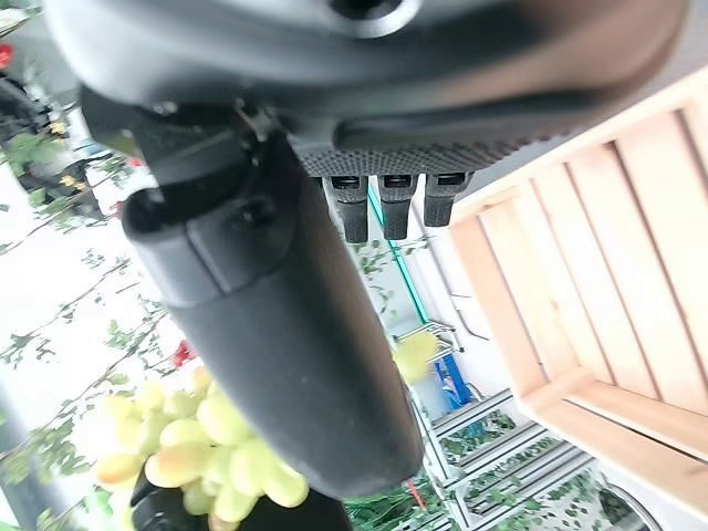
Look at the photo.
(1) Point (274, 232) vs point (179, 498), which is nearer the lens?
1: point (179, 498)
2: point (274, 232)
Solution: 2
(2) Work out how far point (374, 132) is from the camera's viewpoint.
1: 4.1 cm
2: 6.2 cm
3: 14.4 cm
4: 9.5 cm
Solution: 2
(3) Point (410, 440) or point (584, 101): which one is farther away from the camera?
1: point (584, 101)
2: point (410, 440)
Solution: 2
